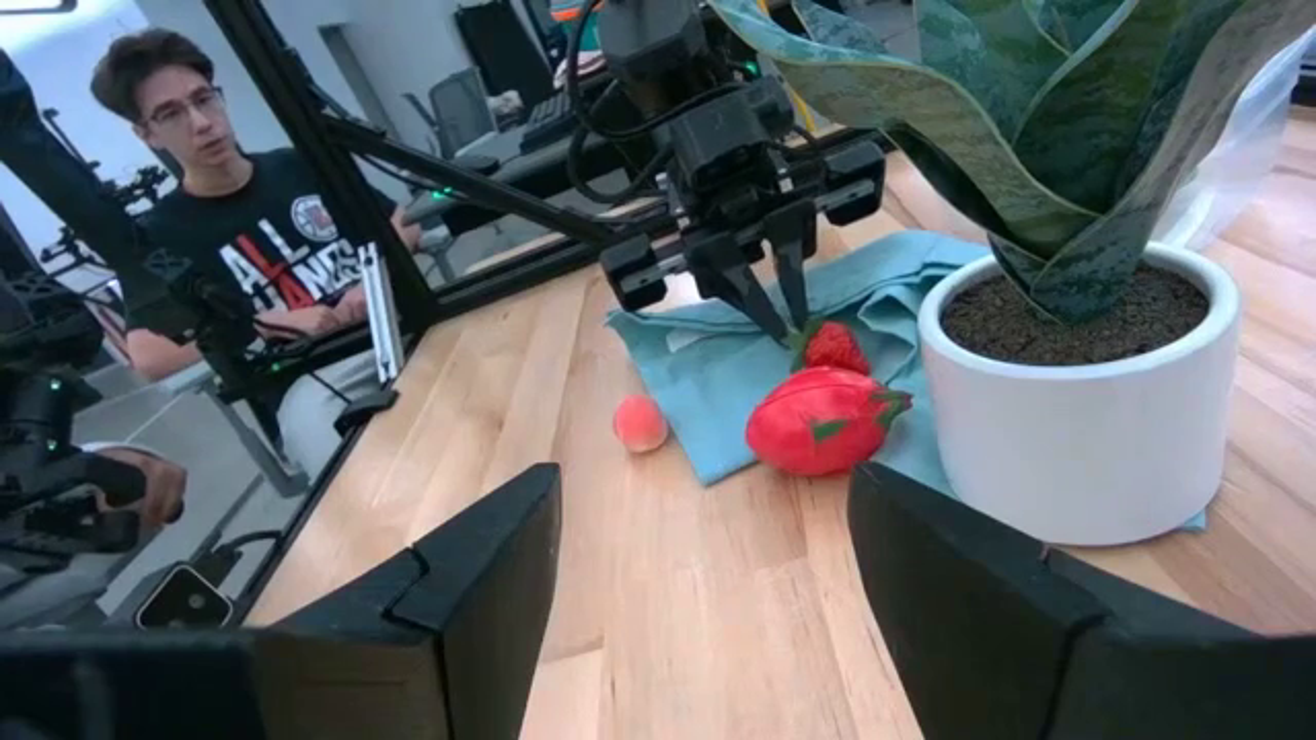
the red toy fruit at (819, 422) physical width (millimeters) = 54
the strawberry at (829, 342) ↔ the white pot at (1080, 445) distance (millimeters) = 167
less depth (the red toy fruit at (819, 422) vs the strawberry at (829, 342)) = red toy fruit
